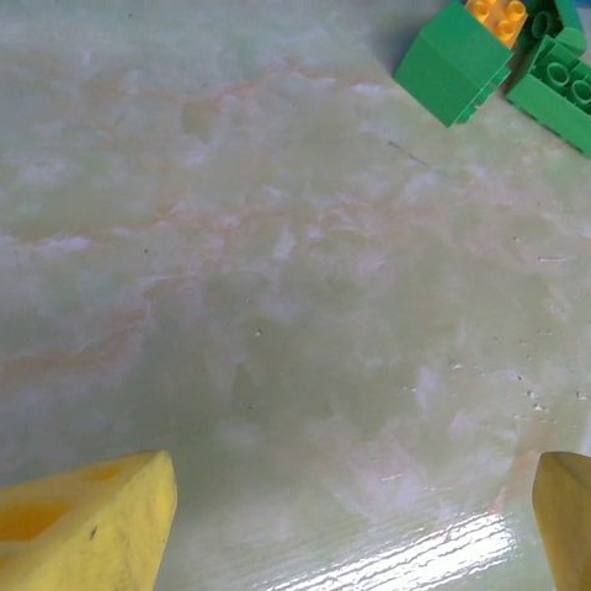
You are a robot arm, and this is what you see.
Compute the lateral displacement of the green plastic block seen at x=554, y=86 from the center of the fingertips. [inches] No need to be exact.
Right by 4 inches.
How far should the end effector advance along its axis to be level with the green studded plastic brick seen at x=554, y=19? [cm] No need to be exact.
22 centimetres.
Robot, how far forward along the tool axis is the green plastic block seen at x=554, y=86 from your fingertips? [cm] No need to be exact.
20 centimetres.
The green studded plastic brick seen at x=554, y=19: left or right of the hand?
Right.
